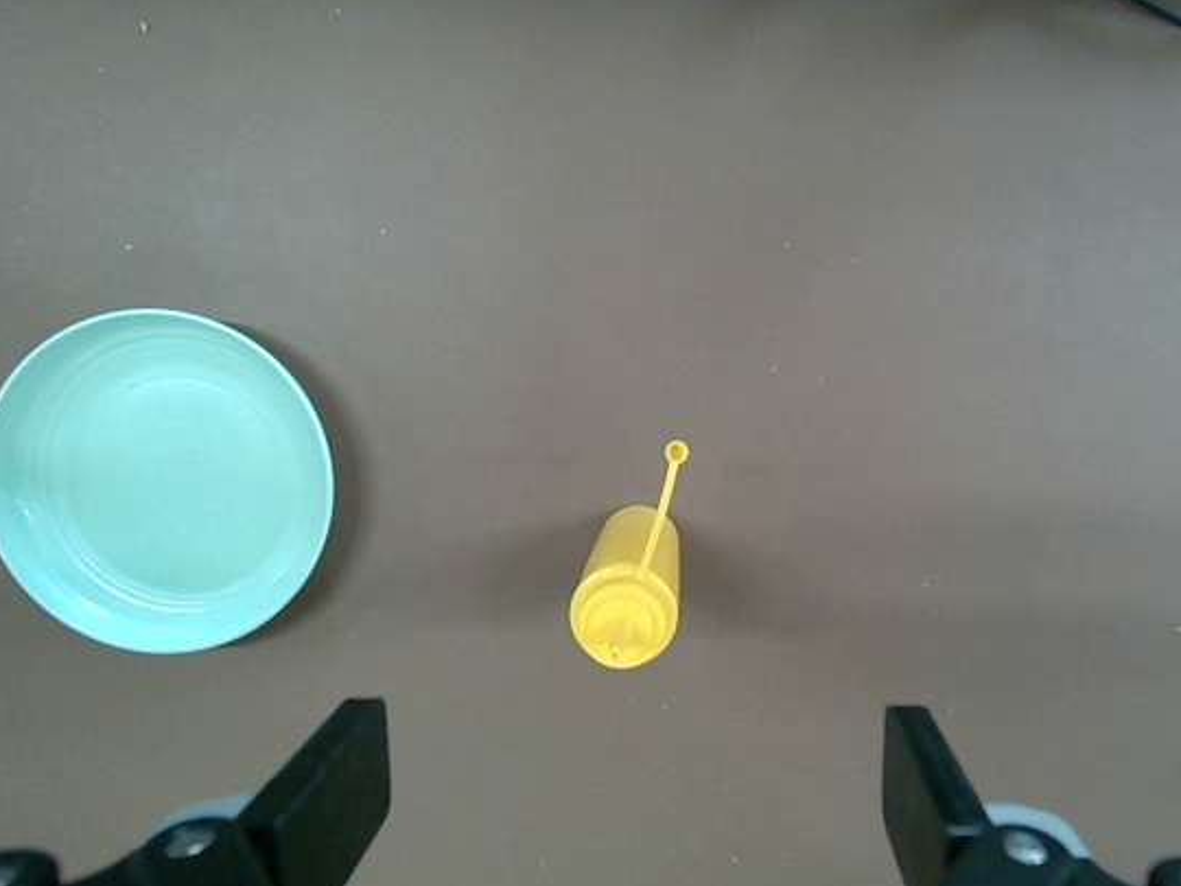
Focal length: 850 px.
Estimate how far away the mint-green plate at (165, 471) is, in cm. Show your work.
Actual size ≈ 19.7 cm
Edge pixels: (164, 311), (164, 650)
Apparent size = 650 - 311 = 339 px
Distance from the camera = focal length × actual size / apparent size = 850 × 19.7 / 339 = 49.4 cm
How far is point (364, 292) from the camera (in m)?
0.497
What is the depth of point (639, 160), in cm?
49.4
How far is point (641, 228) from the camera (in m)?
0.497
